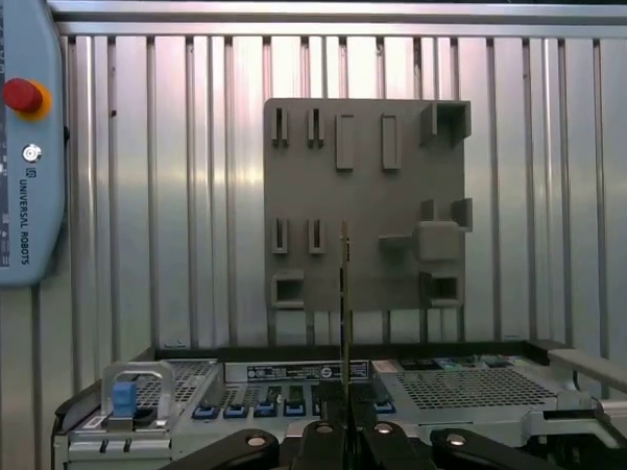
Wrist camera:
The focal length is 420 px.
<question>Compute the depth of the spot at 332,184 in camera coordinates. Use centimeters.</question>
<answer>Around 42.2 centimetres.</answer>
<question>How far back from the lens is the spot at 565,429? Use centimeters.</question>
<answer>Around 27.7 centimetres.</answer>
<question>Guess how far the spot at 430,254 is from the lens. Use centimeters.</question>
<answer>Around 28.6 centimetres.</answer>
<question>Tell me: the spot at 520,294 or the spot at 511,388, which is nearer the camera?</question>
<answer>The spot at 511,388.</answer>
